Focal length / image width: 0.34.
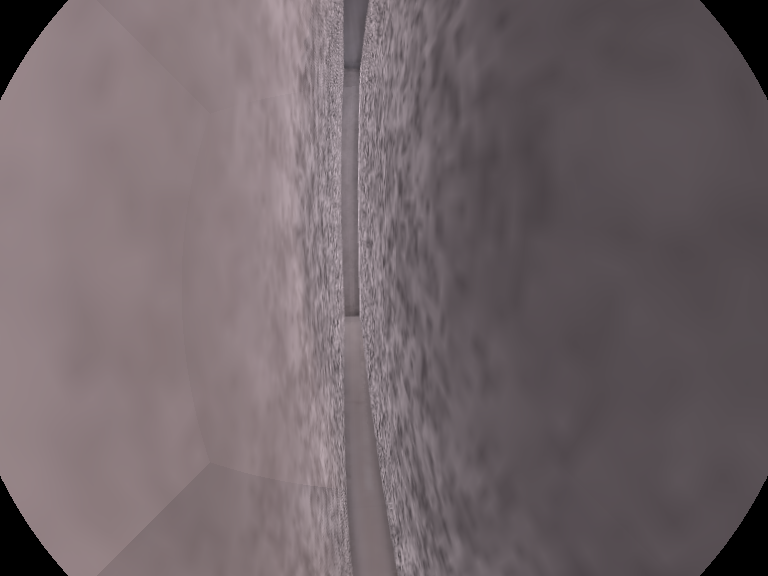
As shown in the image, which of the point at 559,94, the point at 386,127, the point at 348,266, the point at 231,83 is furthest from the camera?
the point at 348,266

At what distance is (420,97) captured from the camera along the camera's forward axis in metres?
0.234

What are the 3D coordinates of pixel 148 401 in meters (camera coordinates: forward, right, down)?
(0.062, -0.090, 0.043)

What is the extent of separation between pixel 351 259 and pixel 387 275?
1.945m

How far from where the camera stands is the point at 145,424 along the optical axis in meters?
0.057

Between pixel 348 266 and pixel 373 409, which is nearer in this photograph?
pixel 373 409

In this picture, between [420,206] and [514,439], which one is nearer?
[514,439]

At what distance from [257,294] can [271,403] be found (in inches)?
4.09

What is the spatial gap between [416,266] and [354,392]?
143.5 cm

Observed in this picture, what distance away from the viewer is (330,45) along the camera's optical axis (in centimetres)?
61.3

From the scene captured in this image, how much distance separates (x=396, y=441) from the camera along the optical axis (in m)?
0.493

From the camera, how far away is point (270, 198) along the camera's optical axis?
23.6cm

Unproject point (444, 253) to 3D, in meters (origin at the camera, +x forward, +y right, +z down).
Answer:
(0.210, 0.050, -0.029)

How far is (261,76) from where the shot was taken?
157 millimetres

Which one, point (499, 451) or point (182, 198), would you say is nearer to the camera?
point (182, 198)

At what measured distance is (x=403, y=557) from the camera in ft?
1.331

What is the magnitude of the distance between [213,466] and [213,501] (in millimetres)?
21

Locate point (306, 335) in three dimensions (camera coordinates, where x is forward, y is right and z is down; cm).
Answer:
(42.9, -13.5, 8.3)

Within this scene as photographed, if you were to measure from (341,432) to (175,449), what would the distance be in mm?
1107

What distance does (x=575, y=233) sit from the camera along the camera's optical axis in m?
0.073

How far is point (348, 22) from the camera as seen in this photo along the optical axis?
1.109 metres

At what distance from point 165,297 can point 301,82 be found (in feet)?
1.342

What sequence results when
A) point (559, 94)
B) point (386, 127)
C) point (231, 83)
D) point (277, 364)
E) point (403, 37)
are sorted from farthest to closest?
1. point (386, 127)
2. point (403, 37)
3. point (277, 364)
4. point (231, 83)
5. point (559, 94)
